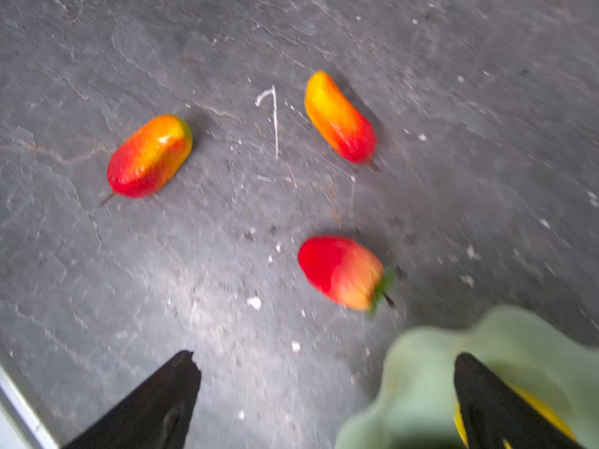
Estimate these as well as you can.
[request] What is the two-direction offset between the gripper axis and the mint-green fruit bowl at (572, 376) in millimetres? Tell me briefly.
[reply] Approximately 164 mm to the right and 88 mm down.
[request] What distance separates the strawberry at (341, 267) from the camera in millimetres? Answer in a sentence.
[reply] That's 198 mm.
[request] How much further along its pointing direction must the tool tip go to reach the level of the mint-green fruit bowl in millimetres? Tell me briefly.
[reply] 56 mm or so.
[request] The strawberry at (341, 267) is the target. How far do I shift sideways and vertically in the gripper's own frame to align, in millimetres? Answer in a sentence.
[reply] The alignment correction needed for the strawberry at (341, 267) in the gripper's frame is 4 mm to the right and 35 mm down.
